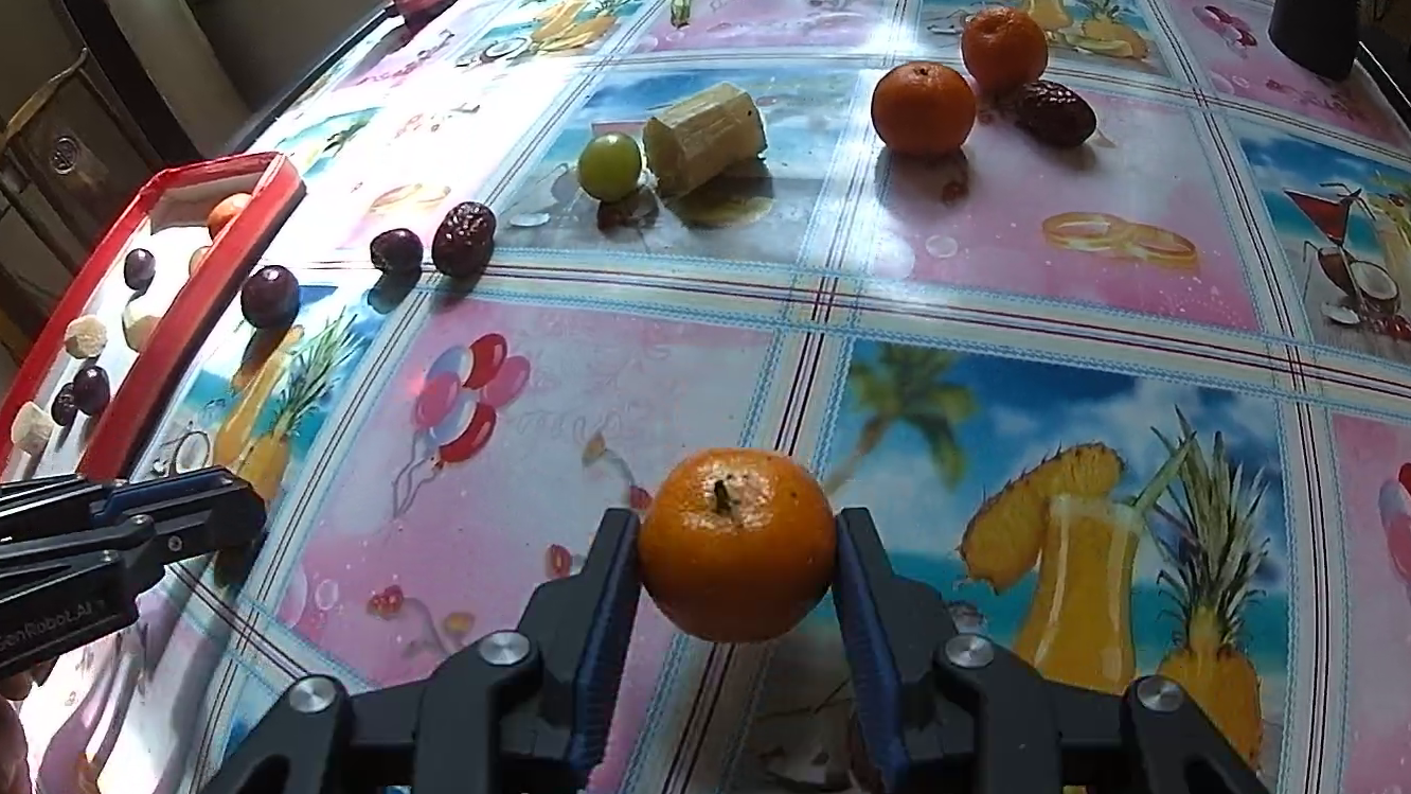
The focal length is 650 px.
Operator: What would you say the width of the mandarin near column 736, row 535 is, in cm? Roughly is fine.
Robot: 3
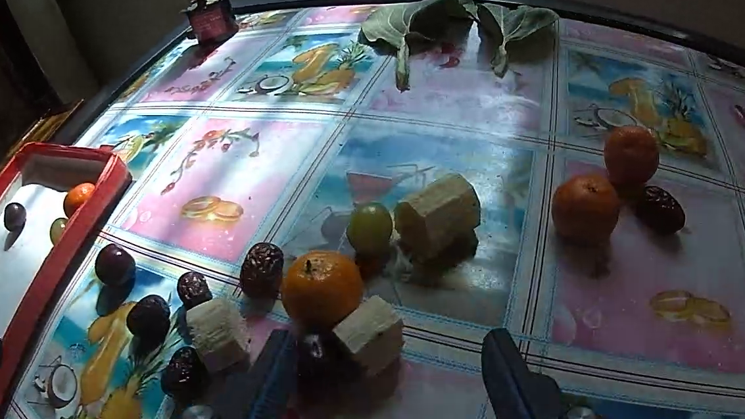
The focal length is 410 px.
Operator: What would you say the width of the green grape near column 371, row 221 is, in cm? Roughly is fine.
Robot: 2
